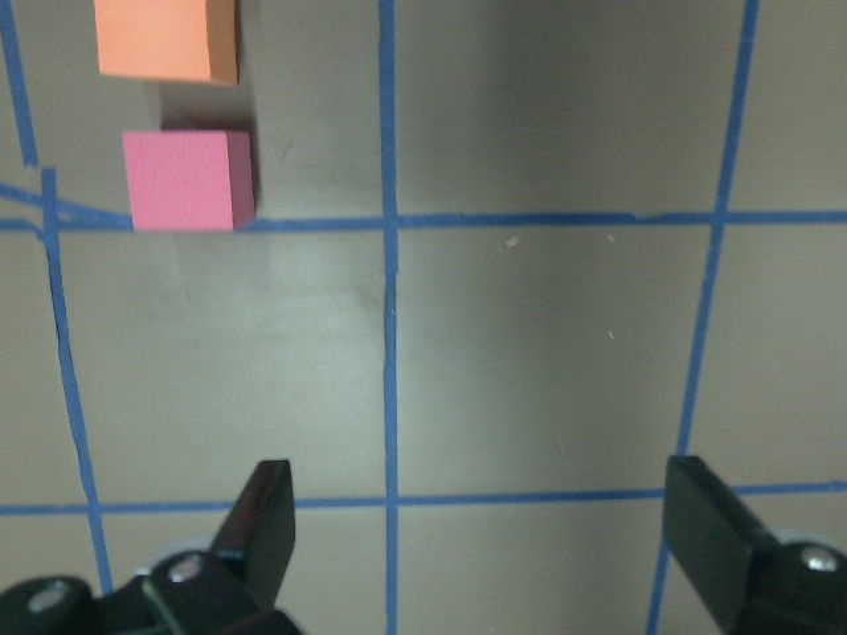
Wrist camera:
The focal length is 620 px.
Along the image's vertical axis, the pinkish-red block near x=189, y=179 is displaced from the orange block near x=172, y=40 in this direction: down.
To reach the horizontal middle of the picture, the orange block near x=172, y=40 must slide right.
